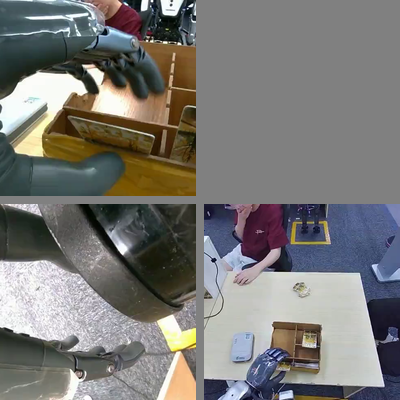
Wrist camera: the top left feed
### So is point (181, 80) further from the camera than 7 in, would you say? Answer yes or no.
Yes.

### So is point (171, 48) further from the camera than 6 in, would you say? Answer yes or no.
Yes.

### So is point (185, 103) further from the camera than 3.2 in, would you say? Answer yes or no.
Yes.

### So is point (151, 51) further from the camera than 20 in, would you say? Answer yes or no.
No.

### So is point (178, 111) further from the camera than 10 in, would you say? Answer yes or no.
No.

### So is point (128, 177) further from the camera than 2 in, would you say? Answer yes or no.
Yes.

